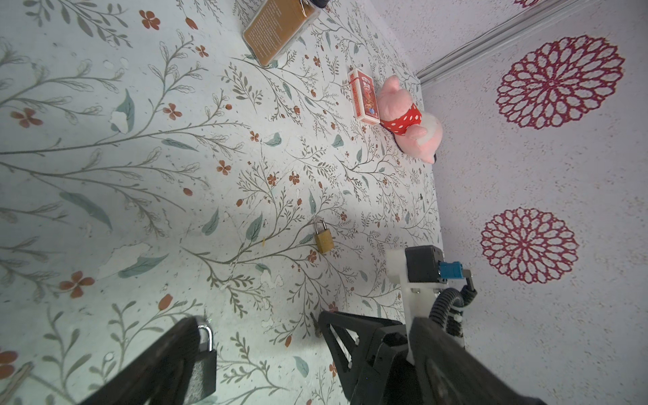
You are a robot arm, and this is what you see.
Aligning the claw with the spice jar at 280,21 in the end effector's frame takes 2.2 cm left and 13.8 cm up.
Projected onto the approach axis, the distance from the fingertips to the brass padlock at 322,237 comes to 18.2 cm.
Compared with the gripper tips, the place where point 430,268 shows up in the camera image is higher.
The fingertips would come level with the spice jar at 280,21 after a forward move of 23.0 cm.
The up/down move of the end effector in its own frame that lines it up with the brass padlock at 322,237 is 8.4 cm down.
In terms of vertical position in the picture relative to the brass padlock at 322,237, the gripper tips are further down.
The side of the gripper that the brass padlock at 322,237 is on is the right.
